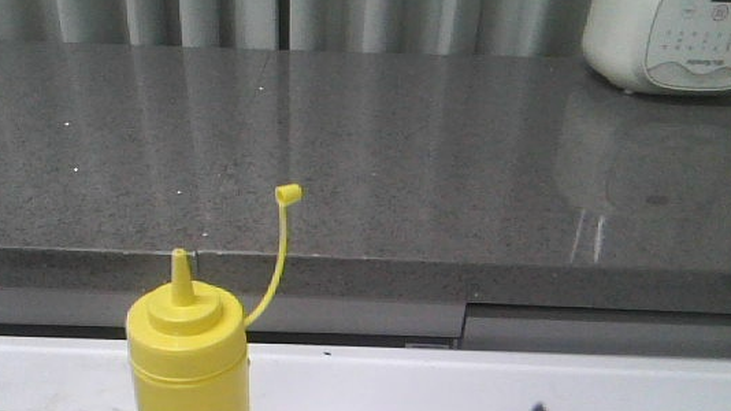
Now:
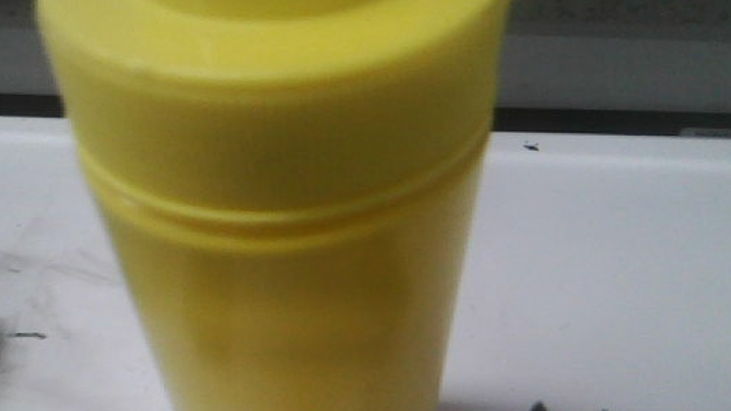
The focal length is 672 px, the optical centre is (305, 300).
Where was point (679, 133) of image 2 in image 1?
[404, 345]
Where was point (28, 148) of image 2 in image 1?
[47, 355]
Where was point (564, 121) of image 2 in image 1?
[344, 339]
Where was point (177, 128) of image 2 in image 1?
[164, 359]
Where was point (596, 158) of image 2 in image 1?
[359, 358]
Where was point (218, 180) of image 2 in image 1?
[172, 370]
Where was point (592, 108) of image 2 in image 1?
[356, 333]
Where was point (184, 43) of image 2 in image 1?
[166, 340]
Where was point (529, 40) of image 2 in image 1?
[317, 302]
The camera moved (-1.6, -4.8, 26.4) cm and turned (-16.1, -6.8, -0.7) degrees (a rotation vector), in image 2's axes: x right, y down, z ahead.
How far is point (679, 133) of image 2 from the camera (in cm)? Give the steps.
Match in image 1: (404, 345)
Lens distortion: small
Without the rotation = (404, 345) rotated by (16.1, 6.8, 0.7) degrees = (491, 154)
Parallax in x = 491 - 679 = -188 px
Pixels from centre = 491 - 305 = 186 px
Depth = (focal length · move right - pixels from centre · move ahead) / parallax = (672 · (-1.6) - 186 · 26.4) / (-188) = (-1075.2 - 4910.4) / (-188) = -5985.6 / (-188) = 31.8 cm
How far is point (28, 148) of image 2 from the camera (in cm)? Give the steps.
Match in image 1: (47, 355)
Lens distortion: small
Without the rotation = (47, 355) rotated by (16.1, 6.8, 0.7) degrees = (132, 163)
Parallax in x = 132 - 28 = 104 px
Pixels from centre = 132 - 305 = -173 px
Depth = (focal length · move right - pixels from centre · move ahead) / parallax = (672 · (-1.6) - (-173) · 26.4) / 104 = (-1075.2 - (-4567.2)) / 104 = 3492 / 104 = 33.6 cm
